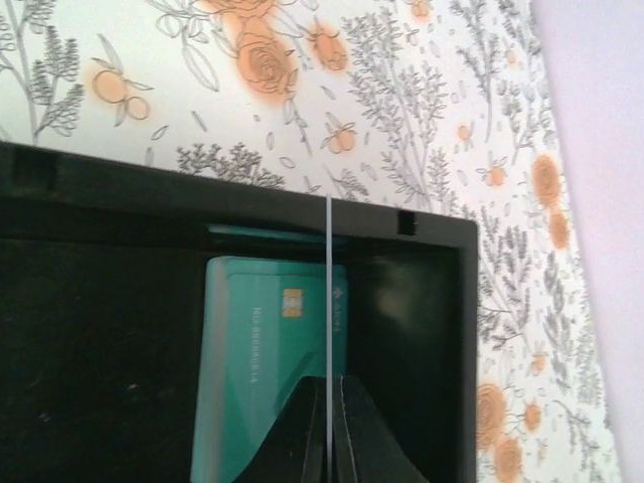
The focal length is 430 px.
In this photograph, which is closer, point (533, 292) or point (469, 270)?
point (469, 270)

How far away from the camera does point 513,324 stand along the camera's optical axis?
29.1 cm

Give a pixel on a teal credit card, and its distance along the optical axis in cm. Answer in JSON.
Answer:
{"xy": [260, 362], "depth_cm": 15.6}

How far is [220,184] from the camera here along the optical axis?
0.306ft

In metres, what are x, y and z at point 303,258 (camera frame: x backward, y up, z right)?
(-0.163, -0.006, -0.007)

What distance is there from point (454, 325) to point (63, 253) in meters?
0.129

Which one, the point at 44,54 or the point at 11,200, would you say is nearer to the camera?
the point at 11,200

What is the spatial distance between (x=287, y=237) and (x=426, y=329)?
6.0cm

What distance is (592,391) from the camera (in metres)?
0.350

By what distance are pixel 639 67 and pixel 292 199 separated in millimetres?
318

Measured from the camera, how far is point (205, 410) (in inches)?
6.04

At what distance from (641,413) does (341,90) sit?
36.1 cm

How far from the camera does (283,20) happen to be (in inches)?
7.88

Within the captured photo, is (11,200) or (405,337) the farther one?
(405,337)

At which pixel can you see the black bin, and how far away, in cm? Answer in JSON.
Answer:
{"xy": [149, 190], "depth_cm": 8.5}

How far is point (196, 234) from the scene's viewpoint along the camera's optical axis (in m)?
0.118

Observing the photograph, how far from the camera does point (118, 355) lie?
0.150 meters

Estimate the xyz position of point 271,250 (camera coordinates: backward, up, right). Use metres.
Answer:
(-0.151, -0.003, -0.018)

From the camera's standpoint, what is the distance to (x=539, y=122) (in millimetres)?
329

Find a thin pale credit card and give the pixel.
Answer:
(328, 292)
